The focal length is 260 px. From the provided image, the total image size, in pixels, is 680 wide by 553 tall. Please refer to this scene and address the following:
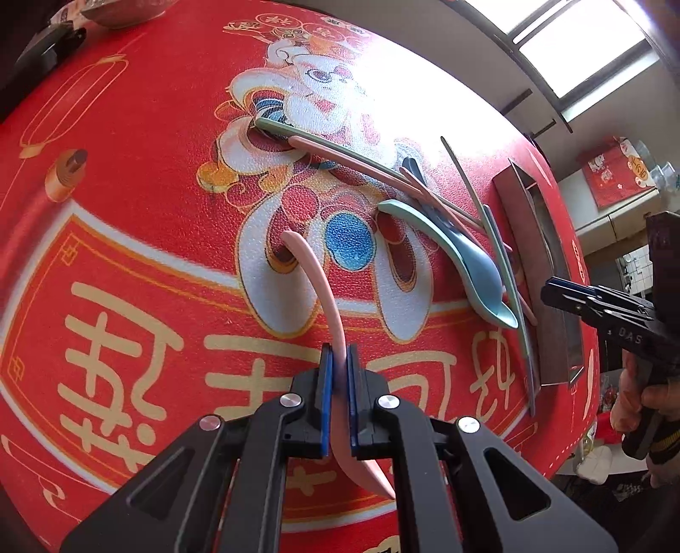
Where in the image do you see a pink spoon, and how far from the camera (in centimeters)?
(316, 279), 12.4 centimeters

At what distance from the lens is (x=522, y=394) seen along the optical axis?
0.197 m

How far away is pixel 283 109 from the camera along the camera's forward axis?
0.564 ft

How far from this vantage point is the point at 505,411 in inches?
7.12

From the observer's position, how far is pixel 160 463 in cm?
4.5

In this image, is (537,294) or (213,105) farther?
(537,294)

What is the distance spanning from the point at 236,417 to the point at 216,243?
0.087m

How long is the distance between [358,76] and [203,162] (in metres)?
0.223

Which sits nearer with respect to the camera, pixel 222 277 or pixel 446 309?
pixel 222 277

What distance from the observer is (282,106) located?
0.568ft

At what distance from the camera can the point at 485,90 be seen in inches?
38.09

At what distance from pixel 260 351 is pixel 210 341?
25mm

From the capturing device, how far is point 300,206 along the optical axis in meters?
0.152

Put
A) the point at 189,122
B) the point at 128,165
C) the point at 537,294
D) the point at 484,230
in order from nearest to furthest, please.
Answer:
the point at 128,165
the point at 189,122
the point at 484,230
the point at 537,294

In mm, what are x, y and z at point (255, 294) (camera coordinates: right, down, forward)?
(-41, 6, 127)

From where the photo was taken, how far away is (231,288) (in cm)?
12.3

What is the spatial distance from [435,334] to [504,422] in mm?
125

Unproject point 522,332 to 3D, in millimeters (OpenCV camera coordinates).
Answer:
(168, 45, 192)
